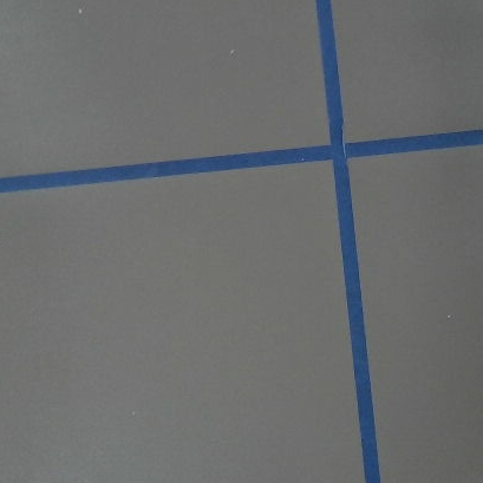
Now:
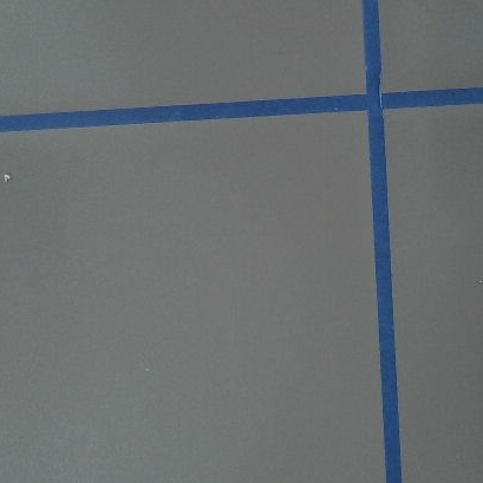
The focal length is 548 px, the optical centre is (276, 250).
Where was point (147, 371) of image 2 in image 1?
[135, 415]
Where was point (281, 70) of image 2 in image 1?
[250, 125]
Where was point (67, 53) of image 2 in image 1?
[48, 118]
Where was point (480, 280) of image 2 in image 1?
[446, 315]
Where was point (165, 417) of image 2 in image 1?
[154, 458]
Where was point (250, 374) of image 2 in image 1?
[233, 414]
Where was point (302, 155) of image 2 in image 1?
[273, 204]
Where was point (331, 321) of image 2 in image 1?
[307, 360]
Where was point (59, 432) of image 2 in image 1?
[54, 477]
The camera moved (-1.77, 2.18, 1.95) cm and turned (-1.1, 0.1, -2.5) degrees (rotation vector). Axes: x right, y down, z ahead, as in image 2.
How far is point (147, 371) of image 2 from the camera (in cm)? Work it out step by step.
Match in image 1: (135, 415)
Lens distortion: small
Without the rotation = (135, 415) rotated by (1.1, -0.1, 2.5) degrees = (128, 397)
Parallax in y = 397 - 371 = 26 px
Pixels from centre = 397 - 250 = 147 px
Depth = (focal length * move down - pixels from centre * move ahead) / parallax = (548 * 2.18 - 147 * 1.95) / 26 = (1194.64 - 286.65) / 26 = 907.99 / 26 = 34.9 cm
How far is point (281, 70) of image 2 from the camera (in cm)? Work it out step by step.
Match in image 1: (250, 125)
Lens distortion: small
Without the rotation = (250, 125) rotated by (1.1, -0.1, 2.5) degrees = (255, 113)
Parallax in y = 113 - 70 = 43 px
Pixels from centre = 113 - 250 = -137 px
Depth = (focal length * move down - pixels from centre * move ahead) / parallax = (548 * 2.18 - (-137) * 1.95) / 43 = (1194.64 - (-267.15)) / 43 = 1461.79 / 43 = 34.0 cm
